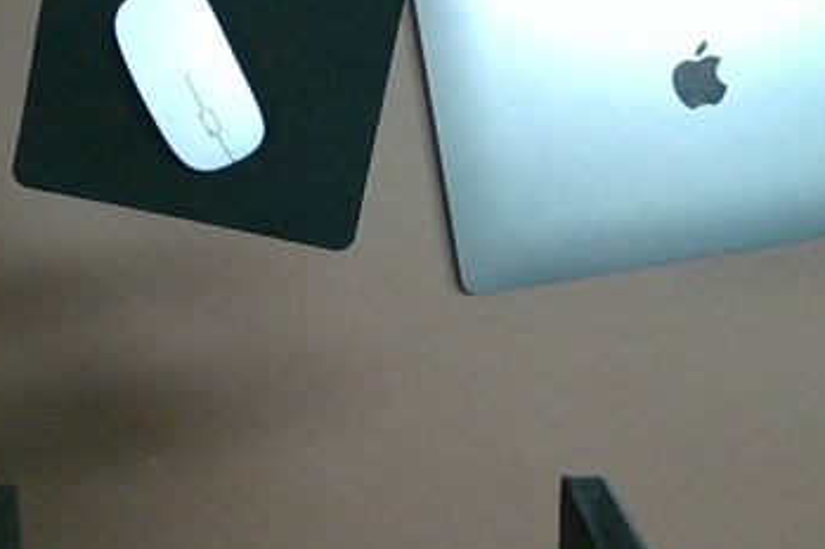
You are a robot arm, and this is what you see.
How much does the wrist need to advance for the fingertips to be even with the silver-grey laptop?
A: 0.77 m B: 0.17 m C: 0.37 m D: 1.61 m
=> C: 0.37 m
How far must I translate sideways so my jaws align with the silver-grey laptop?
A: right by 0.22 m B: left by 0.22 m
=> A: right by 0.22 m
